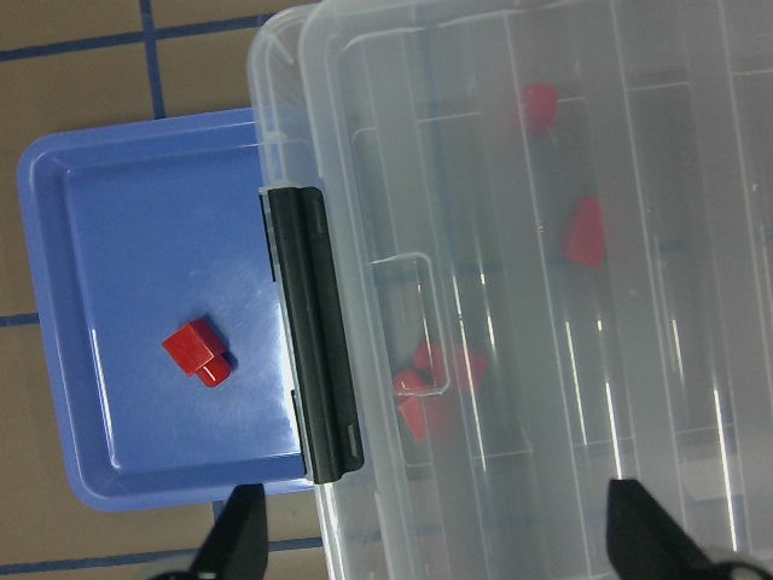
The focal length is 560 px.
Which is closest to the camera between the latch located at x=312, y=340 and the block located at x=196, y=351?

That's the latch.

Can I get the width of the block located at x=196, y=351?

Looks like 40 mm.

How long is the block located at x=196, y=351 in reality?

I'd put the block located at x=196, y=351 at 59 mm.

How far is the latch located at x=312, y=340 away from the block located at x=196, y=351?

I'd say 195 mm.

